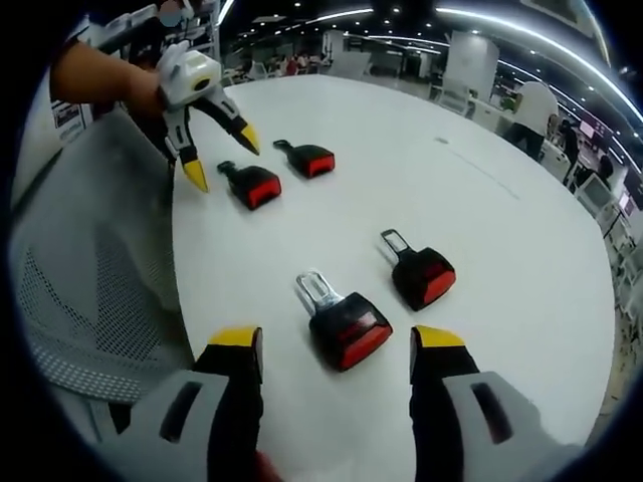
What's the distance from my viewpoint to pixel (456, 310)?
Estimated at 18.6 centimeters.
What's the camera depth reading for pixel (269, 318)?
Maybe 17.6 centimeters.
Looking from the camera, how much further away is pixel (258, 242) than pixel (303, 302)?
Pixel (258, 242) is 4.6 centimeters farther back.
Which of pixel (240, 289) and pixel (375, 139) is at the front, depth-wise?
It's pixel (240, 289).
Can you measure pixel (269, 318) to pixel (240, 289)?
It's about 4.3 centimeters.
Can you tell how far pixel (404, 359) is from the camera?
15.4 centimeters.
